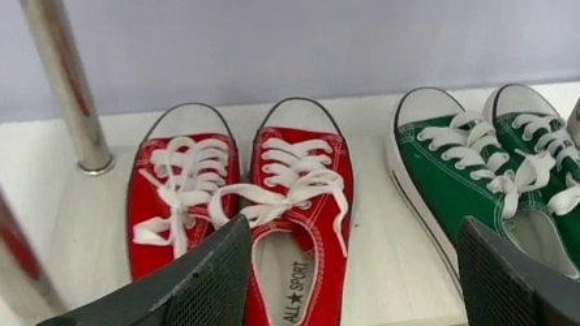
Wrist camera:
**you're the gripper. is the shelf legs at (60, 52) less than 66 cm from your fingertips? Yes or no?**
yes

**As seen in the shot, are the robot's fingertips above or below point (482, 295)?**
In the shot, the robot's fingertips are above point (482, 295).

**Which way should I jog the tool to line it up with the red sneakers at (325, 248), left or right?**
I'm going with left.

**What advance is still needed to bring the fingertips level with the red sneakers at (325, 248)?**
That'd be 9.7 cm.

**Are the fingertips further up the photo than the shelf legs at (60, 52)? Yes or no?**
No.

